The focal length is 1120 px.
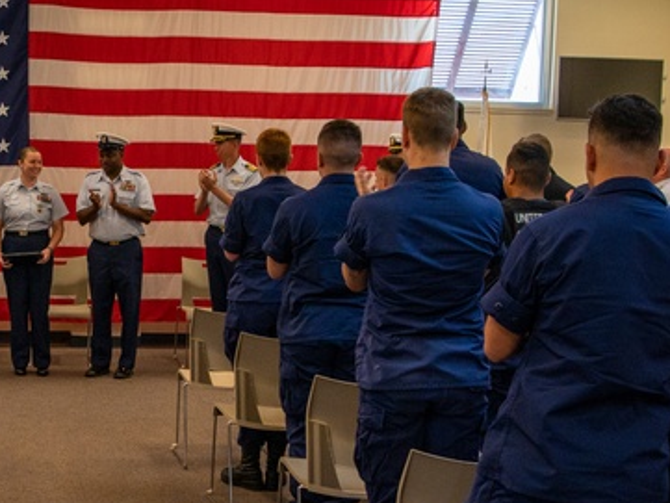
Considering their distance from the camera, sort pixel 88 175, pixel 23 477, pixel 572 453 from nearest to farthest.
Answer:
pixel 572 453 < pixel 23 477 < pixel 88 175

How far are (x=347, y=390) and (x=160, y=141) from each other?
6074mm

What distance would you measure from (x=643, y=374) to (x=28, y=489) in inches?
138

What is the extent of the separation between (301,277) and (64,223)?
479cm

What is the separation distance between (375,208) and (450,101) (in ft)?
1.37

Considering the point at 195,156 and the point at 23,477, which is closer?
the point at 23,477

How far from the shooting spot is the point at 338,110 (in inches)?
403

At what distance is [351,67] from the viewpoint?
10.2 m

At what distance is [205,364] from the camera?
576 cm

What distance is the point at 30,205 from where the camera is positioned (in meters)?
8.27

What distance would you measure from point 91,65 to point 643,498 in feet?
25.0

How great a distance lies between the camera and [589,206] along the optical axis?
287cm

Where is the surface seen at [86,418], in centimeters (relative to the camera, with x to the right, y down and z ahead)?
(-159, 107, 698)

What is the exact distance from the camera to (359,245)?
388cm

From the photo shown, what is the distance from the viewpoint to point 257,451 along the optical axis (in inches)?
225

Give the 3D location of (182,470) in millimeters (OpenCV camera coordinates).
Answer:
(-816, 1179, 5927)

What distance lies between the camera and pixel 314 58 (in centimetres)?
1013

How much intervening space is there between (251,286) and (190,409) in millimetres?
1847

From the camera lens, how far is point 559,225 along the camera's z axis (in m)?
2.85

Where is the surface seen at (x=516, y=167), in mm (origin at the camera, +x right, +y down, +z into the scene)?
(772, -360, 5203)

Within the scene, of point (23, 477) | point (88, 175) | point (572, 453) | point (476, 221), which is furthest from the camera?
point (88, 175)

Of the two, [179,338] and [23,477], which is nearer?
[23,477]
